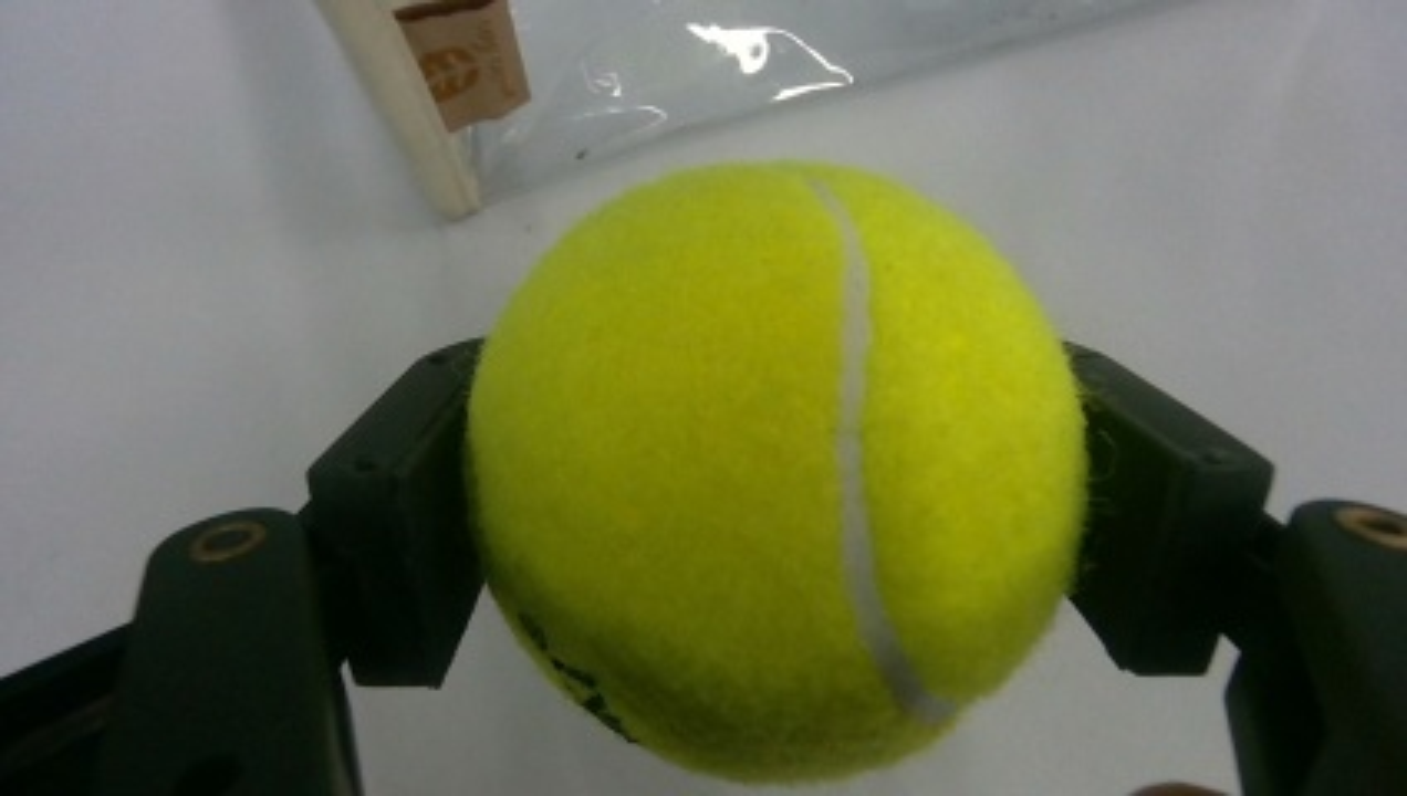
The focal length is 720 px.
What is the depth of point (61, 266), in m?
0.171
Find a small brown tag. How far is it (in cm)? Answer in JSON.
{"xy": [462, 34], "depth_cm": 11.8}
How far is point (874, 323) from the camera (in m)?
0.065
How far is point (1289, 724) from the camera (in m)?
0.064
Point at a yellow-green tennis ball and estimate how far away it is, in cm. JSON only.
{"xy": [778, 426], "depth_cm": 6.3}
